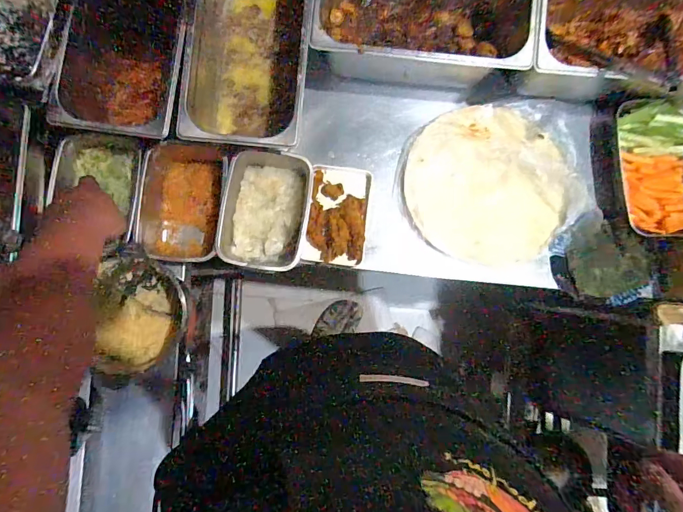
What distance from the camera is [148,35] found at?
600 mm

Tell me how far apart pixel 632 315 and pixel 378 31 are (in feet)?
2.102

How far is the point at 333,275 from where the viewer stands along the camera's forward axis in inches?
58.69

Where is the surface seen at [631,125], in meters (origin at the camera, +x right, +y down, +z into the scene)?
(0.488, -0.224, 0.688)

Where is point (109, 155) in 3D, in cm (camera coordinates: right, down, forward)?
(-38.4, -16.6, 61.4)

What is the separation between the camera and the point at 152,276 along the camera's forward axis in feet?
2.103

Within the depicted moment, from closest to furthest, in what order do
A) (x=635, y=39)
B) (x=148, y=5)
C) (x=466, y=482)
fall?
(x=466, y=482)
(x=148, y=5)
(x=635, y=39)

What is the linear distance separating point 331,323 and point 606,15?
107.0 centimetres

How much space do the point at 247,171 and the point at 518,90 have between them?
1.557 ft

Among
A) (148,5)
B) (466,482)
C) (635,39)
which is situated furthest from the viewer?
(635,39)

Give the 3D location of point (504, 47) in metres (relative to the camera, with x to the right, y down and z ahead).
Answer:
(0.257, -0.334, 0.627)

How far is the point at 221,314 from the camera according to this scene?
54.15 inches

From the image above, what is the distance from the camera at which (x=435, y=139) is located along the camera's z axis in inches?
26.65

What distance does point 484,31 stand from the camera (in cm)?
63.1

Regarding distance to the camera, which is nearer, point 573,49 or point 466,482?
point 466,482

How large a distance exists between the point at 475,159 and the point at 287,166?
0.320 metres

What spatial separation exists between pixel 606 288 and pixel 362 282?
2.897ft

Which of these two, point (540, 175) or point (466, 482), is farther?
point (540, 175)

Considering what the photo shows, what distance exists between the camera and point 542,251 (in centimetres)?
68.5

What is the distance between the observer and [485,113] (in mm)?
682

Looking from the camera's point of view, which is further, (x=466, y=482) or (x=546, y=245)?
(x=546, y=245)

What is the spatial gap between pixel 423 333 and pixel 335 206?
3.025ft

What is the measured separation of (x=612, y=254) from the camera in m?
0.685
